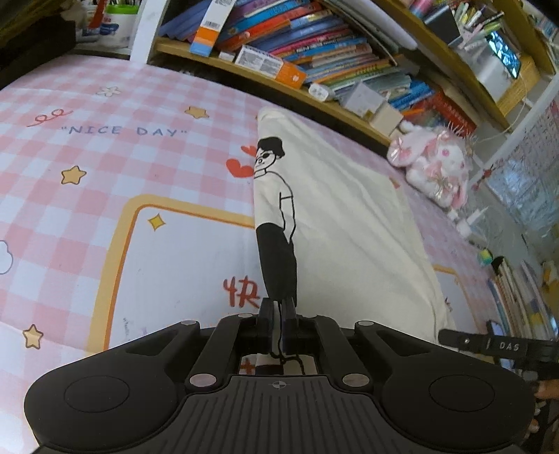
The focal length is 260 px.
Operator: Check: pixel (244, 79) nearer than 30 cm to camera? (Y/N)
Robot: N
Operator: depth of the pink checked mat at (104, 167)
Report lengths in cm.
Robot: approximately 19.0 cm
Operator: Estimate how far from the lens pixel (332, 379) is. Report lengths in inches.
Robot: approximately 2.4 in
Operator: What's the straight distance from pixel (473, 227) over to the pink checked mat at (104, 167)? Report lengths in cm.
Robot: approximately 75.3 cm
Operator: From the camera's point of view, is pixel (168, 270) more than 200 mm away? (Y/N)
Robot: N
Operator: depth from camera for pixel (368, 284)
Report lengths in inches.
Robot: approximately 8.8 in
